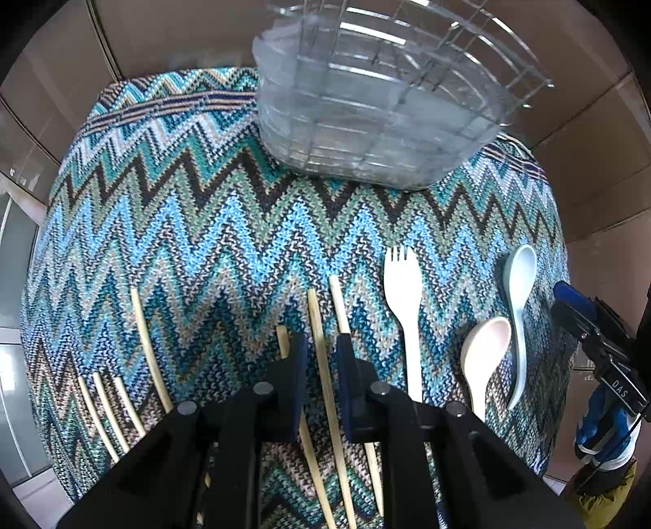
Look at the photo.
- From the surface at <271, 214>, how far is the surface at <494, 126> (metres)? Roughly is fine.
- Taking depth into account, the surface at <271, 214> and the surface at <494, 126> are 0.14 metres apart.
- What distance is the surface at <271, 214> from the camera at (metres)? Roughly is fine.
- The distance from the camera to the surface at <271, 214> is 0.15 metres.
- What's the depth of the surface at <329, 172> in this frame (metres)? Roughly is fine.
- The surface at <329, 172> lies at roughly 0.15 metres from the camera.
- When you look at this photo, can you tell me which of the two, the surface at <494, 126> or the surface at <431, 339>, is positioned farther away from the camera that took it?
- Checking the surface at <494, 126> against the surface at <431, 339>, the farther from the camera turns out to be the surface at <431, 339>.
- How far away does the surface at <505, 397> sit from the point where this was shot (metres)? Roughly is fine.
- The surface at <505, 397> lies at roughly 0.16 metres from the camera.
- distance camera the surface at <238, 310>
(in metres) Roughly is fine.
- The camera's distance to the surface at <238, 310> comes out to 0.14 metres.
